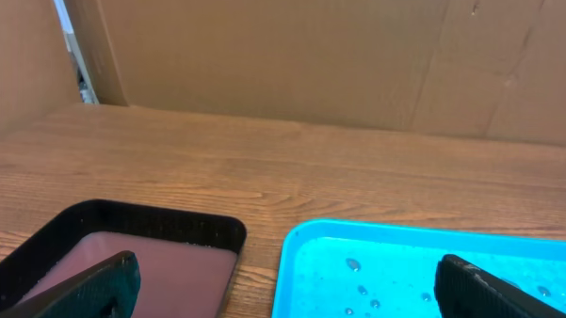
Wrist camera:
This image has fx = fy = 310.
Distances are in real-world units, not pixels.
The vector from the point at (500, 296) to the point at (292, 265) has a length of 9.6 inches.
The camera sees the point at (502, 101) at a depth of 21.4 inches.
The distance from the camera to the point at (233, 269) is 10.8 inches.
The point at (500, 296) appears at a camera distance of 2.7 inches.
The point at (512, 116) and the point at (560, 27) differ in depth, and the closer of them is the point at (560, 27).
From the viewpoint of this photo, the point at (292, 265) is 11.6 inches away.
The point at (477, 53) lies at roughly 20.0 inches from the camera.
